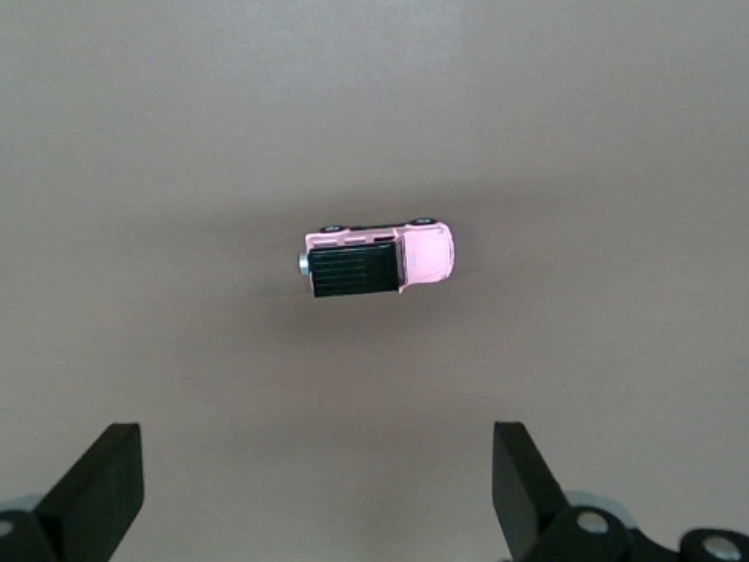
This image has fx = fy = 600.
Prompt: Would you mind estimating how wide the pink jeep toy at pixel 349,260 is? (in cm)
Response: 5.0 cm

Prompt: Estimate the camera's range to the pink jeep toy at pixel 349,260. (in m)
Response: 0.456 m

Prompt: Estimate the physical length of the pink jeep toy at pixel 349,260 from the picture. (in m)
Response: 0.122 m

